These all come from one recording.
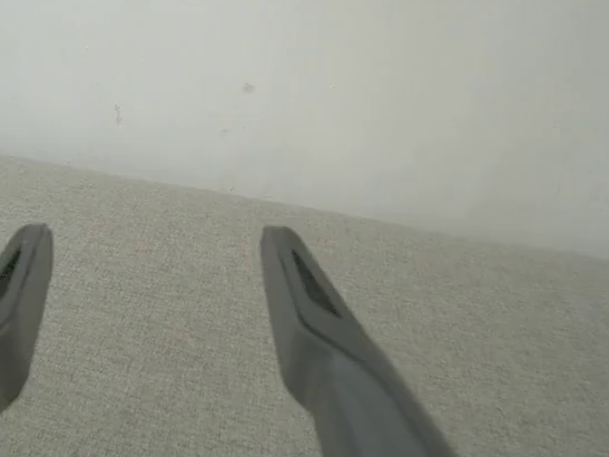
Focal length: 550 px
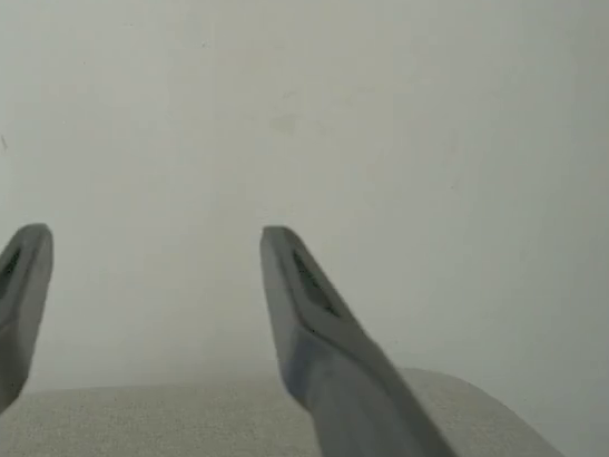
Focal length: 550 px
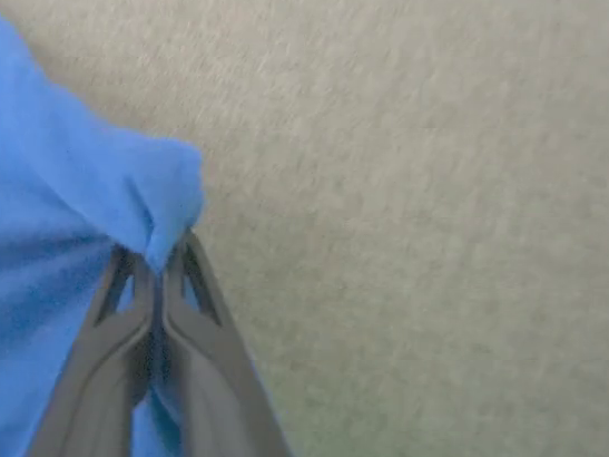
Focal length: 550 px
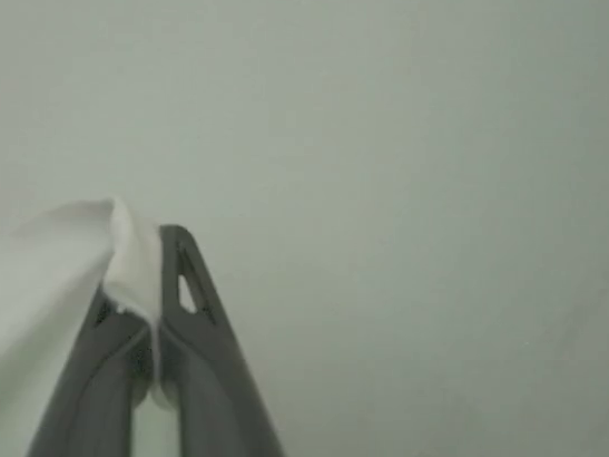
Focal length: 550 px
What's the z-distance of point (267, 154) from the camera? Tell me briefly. Roughly 174mm.
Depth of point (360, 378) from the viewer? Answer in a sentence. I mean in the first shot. It's about 84mm away.
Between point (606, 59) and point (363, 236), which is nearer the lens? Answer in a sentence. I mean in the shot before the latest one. It's point (363, 236).
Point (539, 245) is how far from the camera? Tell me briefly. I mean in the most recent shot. 177mm.
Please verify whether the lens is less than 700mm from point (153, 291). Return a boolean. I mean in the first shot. true
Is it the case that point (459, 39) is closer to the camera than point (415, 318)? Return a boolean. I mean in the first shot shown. false
